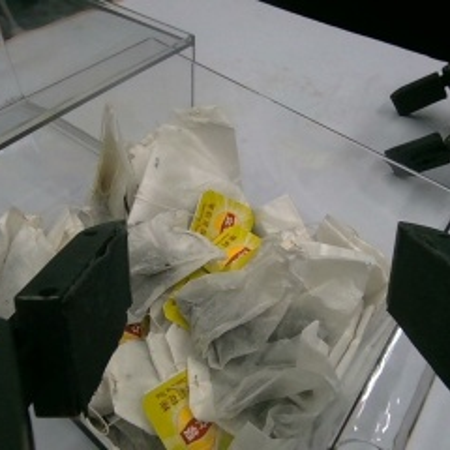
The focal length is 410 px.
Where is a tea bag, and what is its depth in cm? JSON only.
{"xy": [169, 250], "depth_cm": 16.7}
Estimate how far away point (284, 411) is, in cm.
14.1
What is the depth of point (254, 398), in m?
0.14
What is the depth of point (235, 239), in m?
0.19
